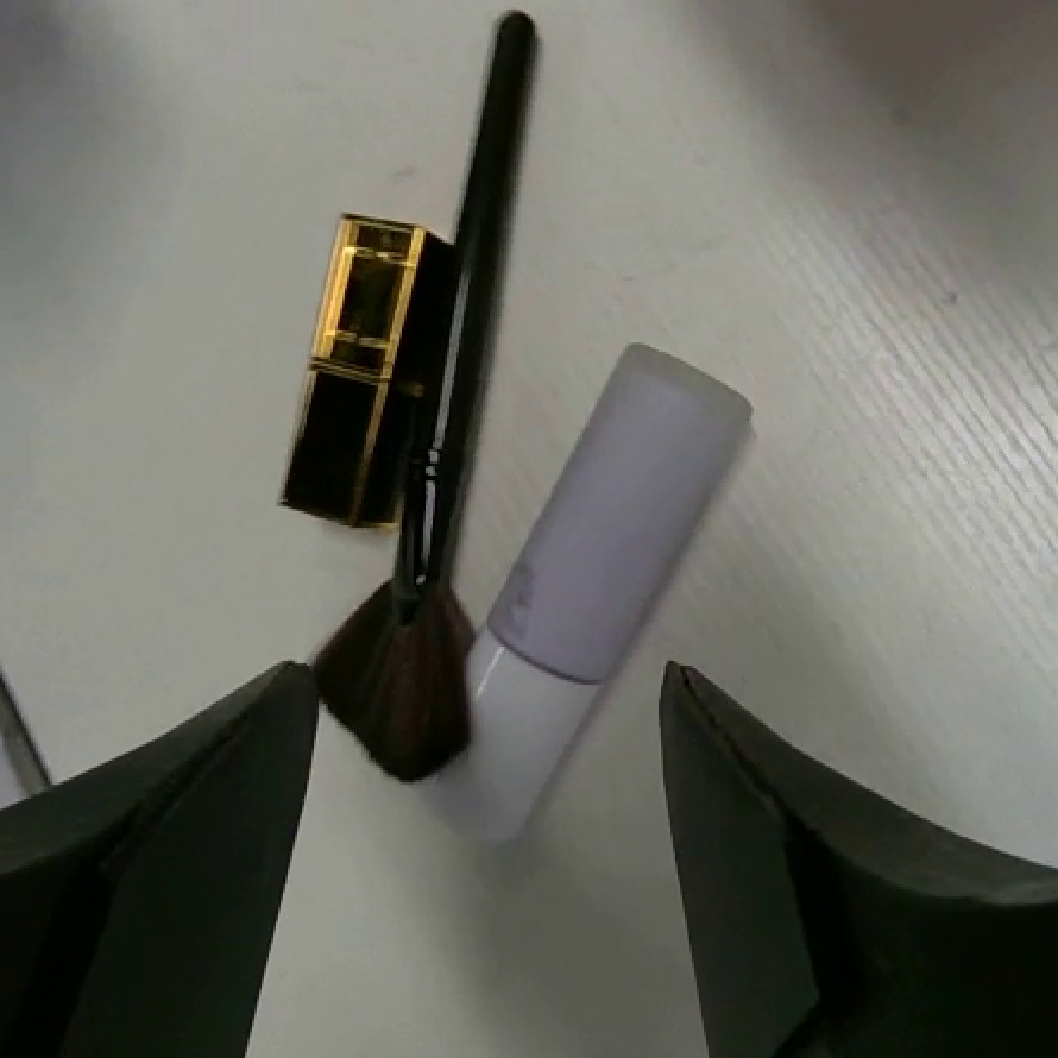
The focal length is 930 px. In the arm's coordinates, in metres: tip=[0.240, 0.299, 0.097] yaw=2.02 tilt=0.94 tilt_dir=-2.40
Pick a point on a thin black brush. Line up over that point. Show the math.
Thin black brush: pixel (391, 671)
Going straight down, the gripper lands at: (596, 659)
Offset right in the picture ≈ -0.058 m
Offset up in the picture ≈ -0.005 m
Picture right, in the arm's axes = (cos(yaw), sin(yaw)) = (cos(2.02), sin(2.02)) = (-0.434, 0.901)
Picture up, in the arm's axes = (-sin(yaw), cos(yaw)) = (-0.901, -0.434)
Move = offset right × picture right + offset up × picture up = -0.058 × (-0.434, 0.901) + (-0.005) × (-0.901, -0.434) = (0.030, -0.050) m
New position = tip + move = (0.240, 0.299) + (0.030, -0.050) = (0.270, 0.249) m
Length of the move = √(0.030² + (-0.050)²) = 0.058 m
Lined up before moving (within 0.02 m)? 0.058 ≥ 0.02, so no
